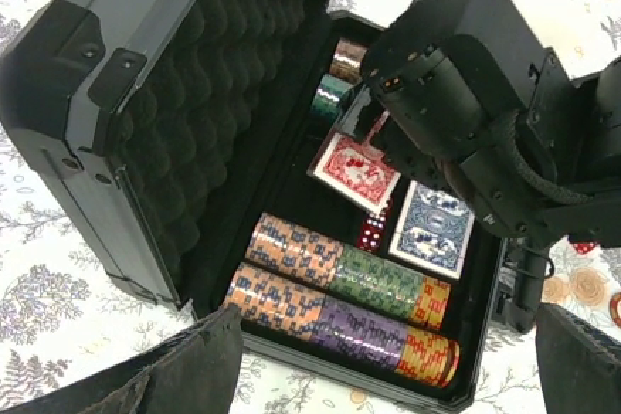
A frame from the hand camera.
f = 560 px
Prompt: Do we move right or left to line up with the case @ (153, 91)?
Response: left

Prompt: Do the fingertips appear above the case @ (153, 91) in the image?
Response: no

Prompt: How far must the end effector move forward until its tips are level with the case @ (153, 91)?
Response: 0.139 meters

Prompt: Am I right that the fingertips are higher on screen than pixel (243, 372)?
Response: yes

